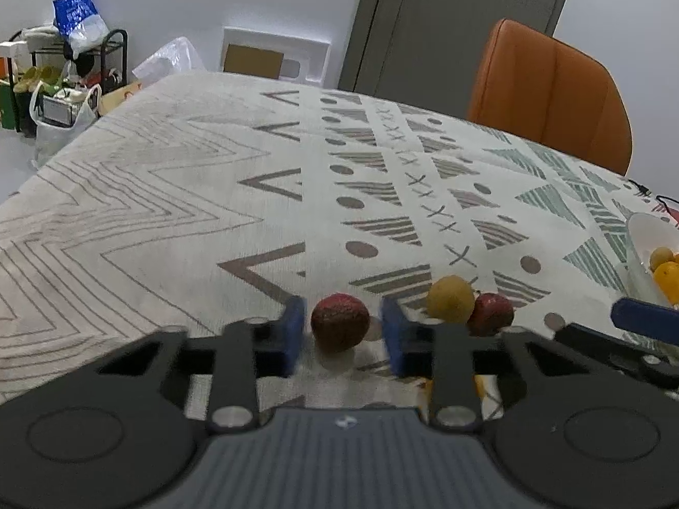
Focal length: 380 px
Q1. Estimate depth: the dark red fruit at pixel (338, 322). Reply in plain English.
A1. Looking through the camera, the dark red fruit at pixel (338, 322) is about 15.8 centimeters away.

Q2. To grasp the dark red fruit at pixel (338, 322), what opening width is needed? Reply in plain English.
A2. From the image, the width of the dark red fruit at pixel (338, 322) is estimated at 2.6 centimeters.

Q3. So how far away from us is the yellow fruit at pixel (449, 299) in this picture? Reply in plain English.
A3. The distance from the camera to the yellow fruit at pixel (449, 299) is 18.3 centimeters.

Q4. Report the depth value at the bench at pixel (142, 200). Reply in plain English.
A4. The bench at pixel (142, 200) appears at a camera distance of 20.7 centimeters.

